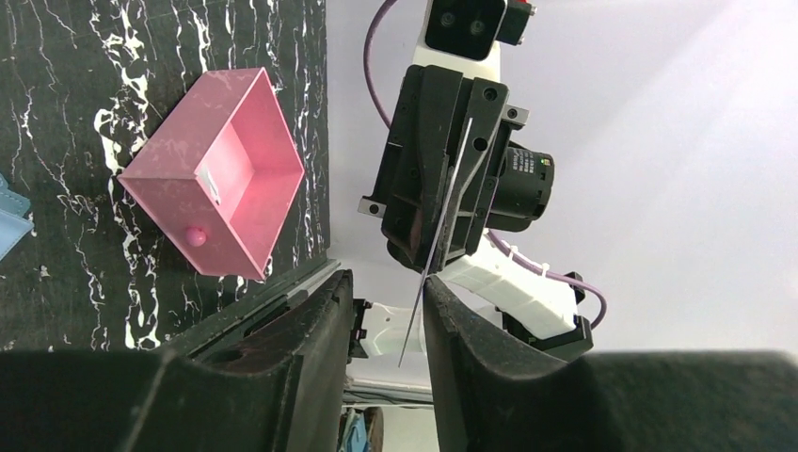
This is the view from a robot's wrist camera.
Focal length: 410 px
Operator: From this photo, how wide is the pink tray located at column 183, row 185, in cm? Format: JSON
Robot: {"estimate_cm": 16.1}
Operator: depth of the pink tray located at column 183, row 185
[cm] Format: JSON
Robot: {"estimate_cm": 32.9}
